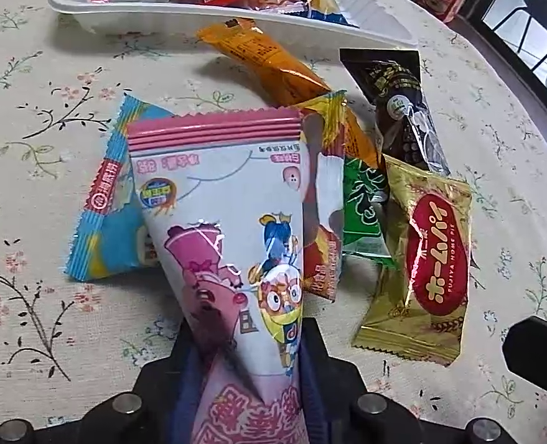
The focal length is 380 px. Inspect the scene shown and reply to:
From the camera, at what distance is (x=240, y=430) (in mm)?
89

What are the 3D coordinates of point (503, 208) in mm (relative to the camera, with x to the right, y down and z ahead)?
(175, -12, 254)

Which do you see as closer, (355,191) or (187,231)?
(187,231)

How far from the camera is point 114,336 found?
0.429ft

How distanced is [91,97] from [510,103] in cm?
44.2

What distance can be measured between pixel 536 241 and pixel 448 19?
2.534 metres

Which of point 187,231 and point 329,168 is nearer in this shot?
point 187,231

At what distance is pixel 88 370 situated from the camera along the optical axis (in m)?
0.120

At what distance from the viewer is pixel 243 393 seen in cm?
9.1

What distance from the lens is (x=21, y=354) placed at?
114 millimetres

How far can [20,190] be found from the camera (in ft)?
0.496

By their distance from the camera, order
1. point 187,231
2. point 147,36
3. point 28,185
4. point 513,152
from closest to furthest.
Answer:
point 187,231
point 28,185
point 147,36
point 513,152

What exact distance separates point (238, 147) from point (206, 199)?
14 millimetres

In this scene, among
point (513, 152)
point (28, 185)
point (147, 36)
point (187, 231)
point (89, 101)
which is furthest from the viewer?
point (513, 152)

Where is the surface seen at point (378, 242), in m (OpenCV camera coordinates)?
(0.043, 0.008, 0.154)

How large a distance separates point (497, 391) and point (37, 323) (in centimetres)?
21.9

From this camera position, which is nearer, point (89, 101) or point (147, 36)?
point (89, 101)

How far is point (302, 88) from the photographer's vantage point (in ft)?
0.698

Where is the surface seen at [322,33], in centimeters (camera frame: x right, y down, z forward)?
(3.9, -14.4, 26.9)

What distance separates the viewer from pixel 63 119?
7.16 inches

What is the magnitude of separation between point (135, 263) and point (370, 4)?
0.359 metres

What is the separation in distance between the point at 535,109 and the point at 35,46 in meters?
2.633

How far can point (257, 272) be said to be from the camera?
0.288 ft
